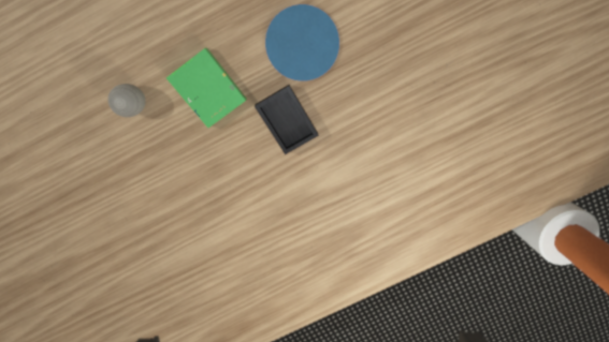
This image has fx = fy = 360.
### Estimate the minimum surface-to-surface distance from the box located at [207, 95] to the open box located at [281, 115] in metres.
0.012

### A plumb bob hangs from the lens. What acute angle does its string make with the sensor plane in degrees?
69

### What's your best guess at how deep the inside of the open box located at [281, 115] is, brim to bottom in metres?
0.012

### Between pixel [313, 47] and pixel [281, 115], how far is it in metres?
0.092

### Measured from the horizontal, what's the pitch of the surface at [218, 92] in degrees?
0

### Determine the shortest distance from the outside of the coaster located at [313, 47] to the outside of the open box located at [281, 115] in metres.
0.007

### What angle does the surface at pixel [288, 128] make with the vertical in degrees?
90

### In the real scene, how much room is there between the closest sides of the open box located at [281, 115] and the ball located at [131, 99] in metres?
0.129

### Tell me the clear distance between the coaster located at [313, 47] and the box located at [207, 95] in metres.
0.051

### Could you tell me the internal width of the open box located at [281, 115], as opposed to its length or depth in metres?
0.040

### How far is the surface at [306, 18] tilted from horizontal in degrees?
0

